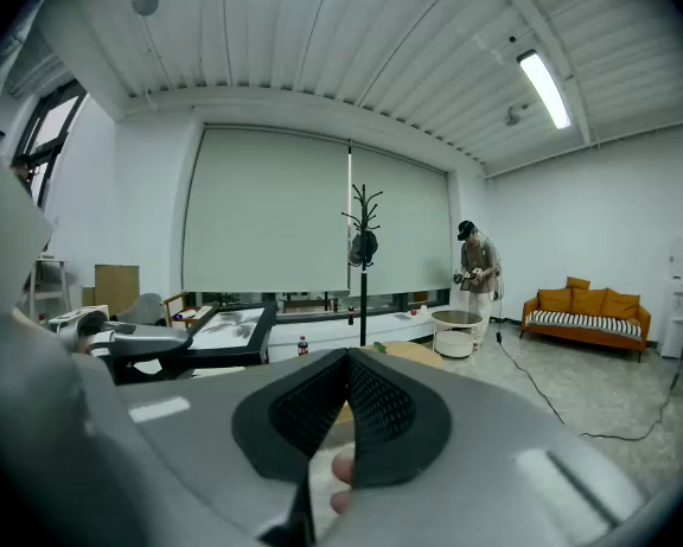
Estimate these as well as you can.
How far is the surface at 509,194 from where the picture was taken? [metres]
Looks like 2.165m.

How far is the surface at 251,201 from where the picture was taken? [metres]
Looks like 1.648m.

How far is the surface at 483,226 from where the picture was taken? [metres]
Looks like 2.481m.

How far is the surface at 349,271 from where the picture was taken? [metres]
Looks like 2.009m.

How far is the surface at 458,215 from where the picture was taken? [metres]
Looks like 2.341m.

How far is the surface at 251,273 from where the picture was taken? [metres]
Looks like 1.698m.

